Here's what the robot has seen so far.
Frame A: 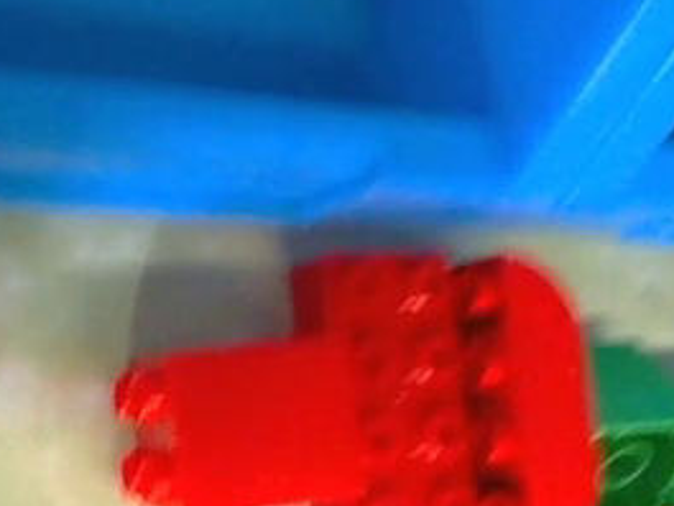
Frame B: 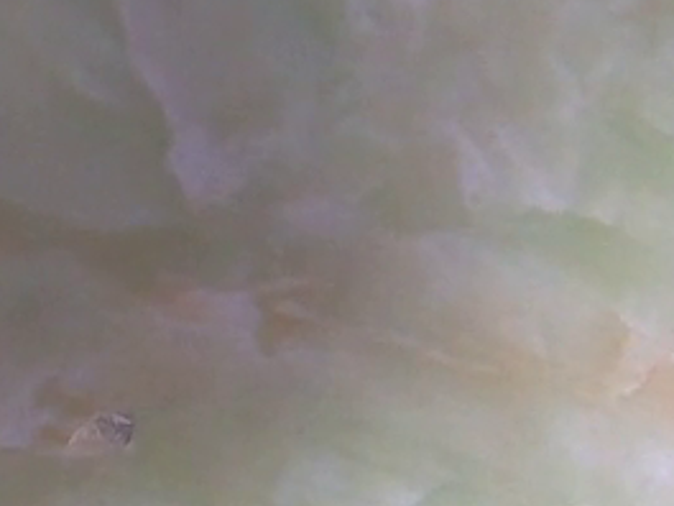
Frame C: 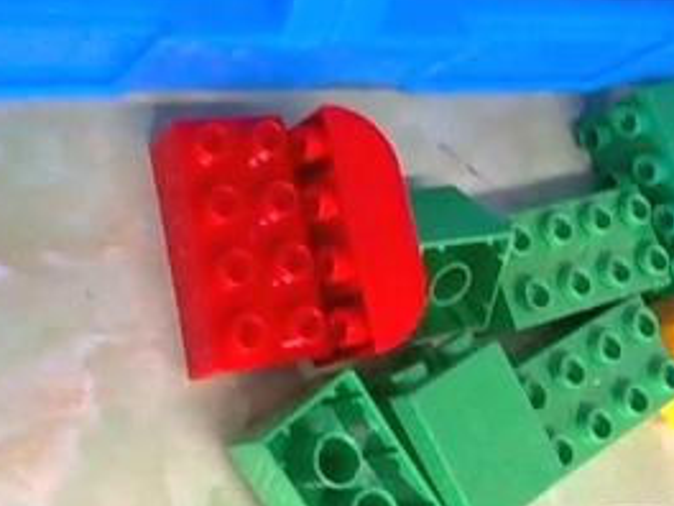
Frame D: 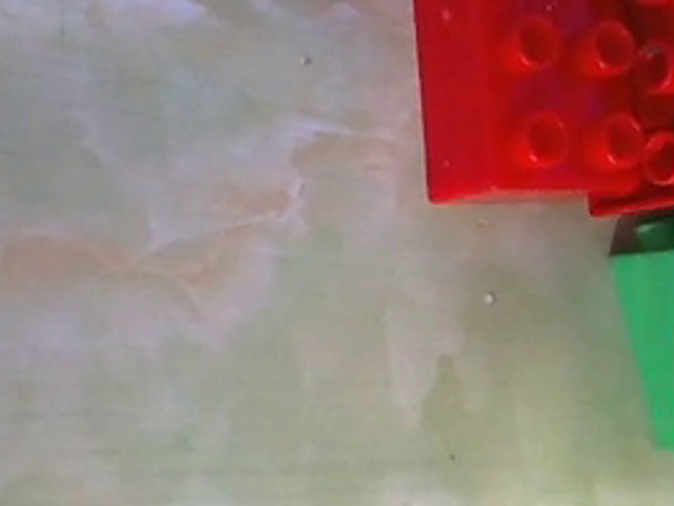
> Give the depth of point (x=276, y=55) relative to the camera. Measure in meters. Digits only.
0.172
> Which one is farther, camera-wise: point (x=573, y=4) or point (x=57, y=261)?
point (x=573, y=4)
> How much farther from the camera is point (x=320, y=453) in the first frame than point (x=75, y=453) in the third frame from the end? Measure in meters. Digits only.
0.081
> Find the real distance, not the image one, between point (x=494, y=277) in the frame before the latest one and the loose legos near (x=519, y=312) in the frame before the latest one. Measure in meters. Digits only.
0.013
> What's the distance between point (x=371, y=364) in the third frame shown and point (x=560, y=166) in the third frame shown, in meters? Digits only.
0.108
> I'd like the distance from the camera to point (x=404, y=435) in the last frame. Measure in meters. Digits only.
0.177
